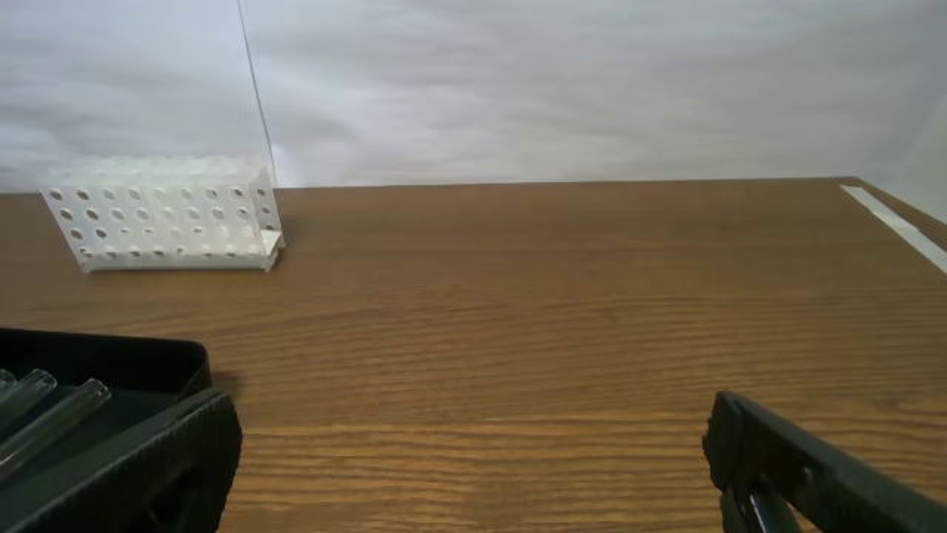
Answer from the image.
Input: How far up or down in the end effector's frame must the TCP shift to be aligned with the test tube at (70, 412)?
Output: 15.3 centimeters down.
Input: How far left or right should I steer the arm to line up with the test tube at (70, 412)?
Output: 26.2 centimeters left.
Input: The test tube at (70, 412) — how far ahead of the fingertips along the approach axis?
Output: 15.2 centimeters.
